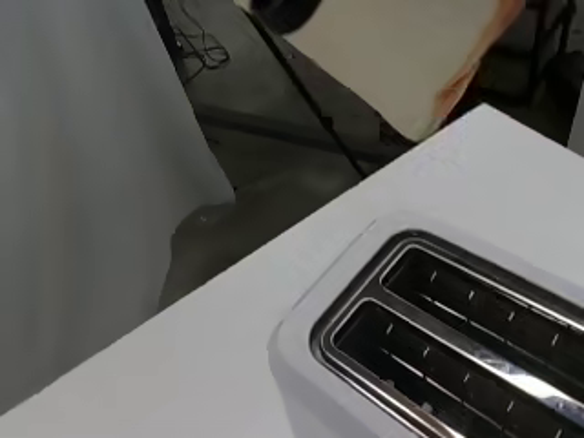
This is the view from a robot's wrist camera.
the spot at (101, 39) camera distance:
111.3 cm
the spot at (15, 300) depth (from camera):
104.9 cm
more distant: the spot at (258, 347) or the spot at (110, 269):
the spot at (110, 269)
